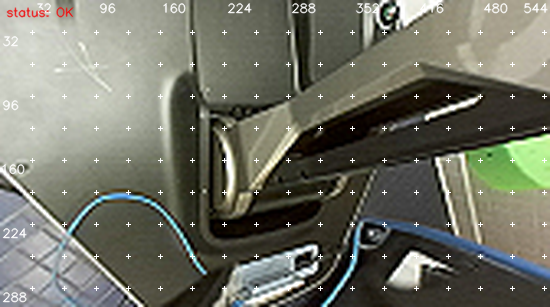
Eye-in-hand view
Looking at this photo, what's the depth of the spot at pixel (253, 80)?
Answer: 45.3 cm
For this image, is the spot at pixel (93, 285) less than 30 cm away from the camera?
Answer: nope
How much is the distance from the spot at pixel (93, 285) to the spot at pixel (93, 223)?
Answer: 43.1 cm
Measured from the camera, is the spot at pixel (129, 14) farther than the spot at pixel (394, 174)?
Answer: nope
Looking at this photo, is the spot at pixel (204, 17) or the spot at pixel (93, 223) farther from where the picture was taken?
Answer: the spot at pixel (204, 17)
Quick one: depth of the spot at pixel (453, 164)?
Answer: 127.5 cm
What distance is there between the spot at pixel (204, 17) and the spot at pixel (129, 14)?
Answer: 11.3 cm
